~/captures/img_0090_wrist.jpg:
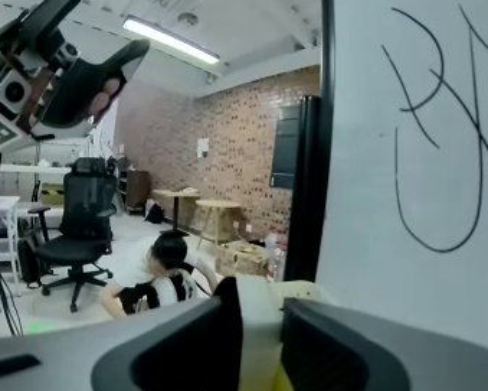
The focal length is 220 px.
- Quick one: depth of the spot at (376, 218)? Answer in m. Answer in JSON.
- {"estimate_m": 0.1}
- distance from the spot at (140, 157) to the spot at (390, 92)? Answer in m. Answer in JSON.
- {"estimate_m": 6.1}
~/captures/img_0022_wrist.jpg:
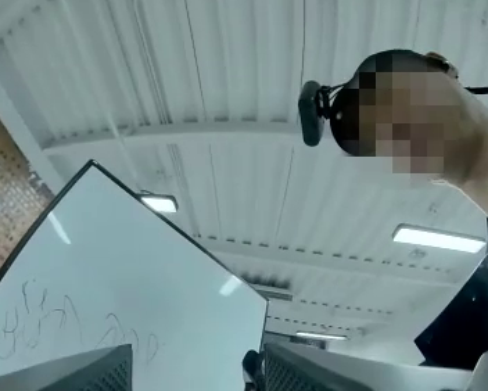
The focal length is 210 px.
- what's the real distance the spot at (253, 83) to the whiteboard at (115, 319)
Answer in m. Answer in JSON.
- {"estimate_m": 1.7}
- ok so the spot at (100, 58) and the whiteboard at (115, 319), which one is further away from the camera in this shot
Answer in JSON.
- {"estimate": "spot at (100, 58)"}
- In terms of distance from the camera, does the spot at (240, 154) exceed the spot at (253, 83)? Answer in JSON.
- {"estimate": true}
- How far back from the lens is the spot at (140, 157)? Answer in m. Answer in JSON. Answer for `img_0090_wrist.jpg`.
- {"estimate_m": 5.4}
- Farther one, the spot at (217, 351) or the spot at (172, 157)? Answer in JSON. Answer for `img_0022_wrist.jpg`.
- {"estimate": "spot at (172, 157)"}
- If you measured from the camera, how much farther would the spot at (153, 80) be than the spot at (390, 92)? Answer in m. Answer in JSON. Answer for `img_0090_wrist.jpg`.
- {"estimate_m": 2.9}
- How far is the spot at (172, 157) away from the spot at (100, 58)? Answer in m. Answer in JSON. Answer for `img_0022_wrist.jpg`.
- {"estimate_m": 1.1}
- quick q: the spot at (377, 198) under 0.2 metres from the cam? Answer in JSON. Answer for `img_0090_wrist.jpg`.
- {"estimate": true}
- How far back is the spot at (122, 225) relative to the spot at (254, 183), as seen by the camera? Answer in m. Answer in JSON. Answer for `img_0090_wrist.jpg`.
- {"estimate_m": 0.8}
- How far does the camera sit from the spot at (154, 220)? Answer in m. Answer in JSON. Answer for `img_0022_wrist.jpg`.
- {"estimate_m": 0.8}
